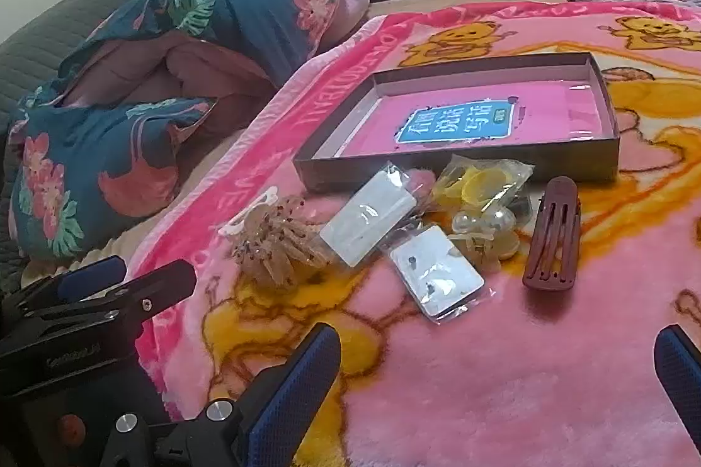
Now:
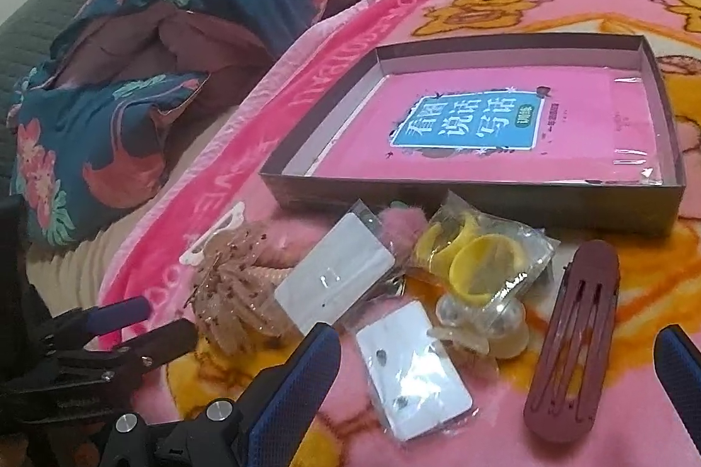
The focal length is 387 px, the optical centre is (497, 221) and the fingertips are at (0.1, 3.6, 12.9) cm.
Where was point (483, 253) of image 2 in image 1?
[483, 180]
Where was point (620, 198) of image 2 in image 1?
[575, 156]
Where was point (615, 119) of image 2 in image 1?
[569, 113]
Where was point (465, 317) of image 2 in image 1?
[473, 225]
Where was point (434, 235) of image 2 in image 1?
[443, 182]
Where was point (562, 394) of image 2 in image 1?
[548, 269]
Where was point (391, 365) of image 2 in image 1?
[420, 267]
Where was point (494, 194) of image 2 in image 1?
[485, 153]
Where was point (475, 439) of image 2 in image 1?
[488, 310]
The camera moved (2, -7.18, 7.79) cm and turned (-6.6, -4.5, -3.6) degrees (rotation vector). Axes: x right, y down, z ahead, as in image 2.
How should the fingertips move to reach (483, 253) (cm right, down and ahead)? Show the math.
Match in image 1: (483, 180)
Lens distortion: small
Without the rotation = (483, 180) rotated by (6.6, 4.5, 3.6) degrees = (518, 134)
Shift in y = 134 - 253 = -119 px
Pixels from centre = 134 - 221 = -87 px
Depth = (focal length × move down - pixels from centre × move ahead) / shift = (387 × (-7.18) - (-87) × 7.79) / (-119) = (-2778.66 - (-677.73)) / (-119) = -2100.93 / (-119) = 17.7 cm
Right of the camera = (x - centre x) × depth / focal length = (483 - 497) × 17.7 / 387 = -0.6 cm
Down from the camera = (y - centre y) × depth / focal length = (253 - 221) × 17.7 / 387 = 1.5 cm
Offset = (right, down, depth) - fingertips = (-0.6, 1.5, 17.7) - (0.1, 3.6, 12.9) = (-0.7, -2.1, 4.8) cm
Would closing now pinch that exact spot? no
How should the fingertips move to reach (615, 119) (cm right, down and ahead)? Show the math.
Match in image 1: (569, 113)
Lens distortion: small
Without the rotation = (569, 113) rotated by (6.6, 4.5, 3.6) degrees = (613, 67)
Shift in y = 67 - 119 = -52 px
Pixels from centre = 67 - 221 = -154 px
Depth = (focal length × move down - pixels from centre × move ahead) / shift = (387 × (-7.18) - (-154) × 7.79) / (-52) = (-2778.66 - (-1199.66)) / (-52) = -1579 / (-52) = 30.4 cm
Right of the camera ≈ 9.8 cm
Down from the camera ≈ -8.5 cm
Offset = (right, down, depth) - fingertips = (9.8, -8.5, 30.4) - (0.1, 3.6, 12.9) = (9.7, -12.1, 17.5) cm
Would closing now pinch that exact spot? no
